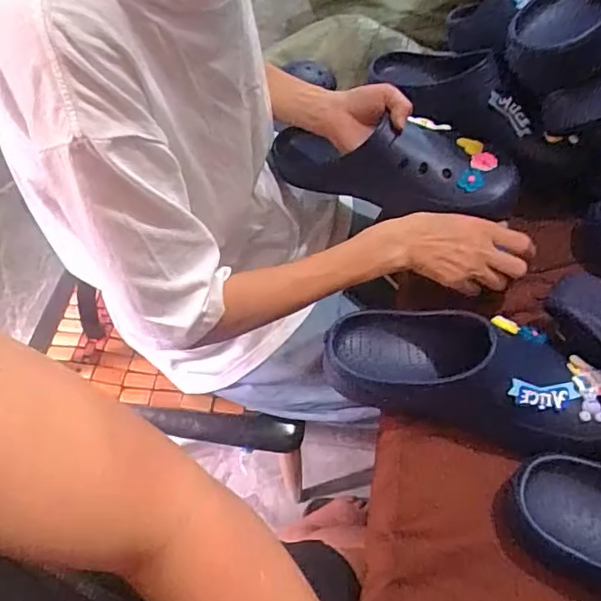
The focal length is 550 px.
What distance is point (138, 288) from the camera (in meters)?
0.460

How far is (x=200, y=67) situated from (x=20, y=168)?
0.210 meters

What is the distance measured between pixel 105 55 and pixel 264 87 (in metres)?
0.290

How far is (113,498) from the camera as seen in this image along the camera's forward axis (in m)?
0.256

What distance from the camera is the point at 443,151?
0.602 meters

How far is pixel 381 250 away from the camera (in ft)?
1.709

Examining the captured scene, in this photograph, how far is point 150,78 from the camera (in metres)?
0.398

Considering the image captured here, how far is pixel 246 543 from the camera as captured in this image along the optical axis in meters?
0.298

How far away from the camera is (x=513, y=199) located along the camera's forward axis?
0.580m

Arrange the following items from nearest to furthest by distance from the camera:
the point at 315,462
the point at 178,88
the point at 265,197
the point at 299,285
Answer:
the point at 178,88 → the point at 299,285 → the point at 265,197 → the point at 315,462

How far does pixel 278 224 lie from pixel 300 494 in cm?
63.2

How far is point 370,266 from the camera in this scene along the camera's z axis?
20.67 inches

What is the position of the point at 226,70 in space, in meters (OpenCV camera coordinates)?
(-0.069, -0.217, 0.513)

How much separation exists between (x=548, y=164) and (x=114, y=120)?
1.624ft

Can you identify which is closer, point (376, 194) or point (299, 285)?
point (299, 285)

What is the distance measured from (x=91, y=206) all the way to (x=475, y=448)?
0.379 m

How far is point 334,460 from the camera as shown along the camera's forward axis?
113.7cm

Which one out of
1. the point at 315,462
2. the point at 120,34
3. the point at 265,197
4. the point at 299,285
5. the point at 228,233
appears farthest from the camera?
the point at 315,462

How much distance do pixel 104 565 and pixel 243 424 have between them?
17.77 inches

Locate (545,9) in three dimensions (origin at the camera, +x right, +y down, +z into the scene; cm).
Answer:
(24.1, -28.7, 53.8)

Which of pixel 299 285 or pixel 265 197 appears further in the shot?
pixel 265 197

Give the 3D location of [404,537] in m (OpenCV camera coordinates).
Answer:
(0.088, 0.200, 0.462)

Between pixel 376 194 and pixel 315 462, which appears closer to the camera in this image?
pixel 376 194
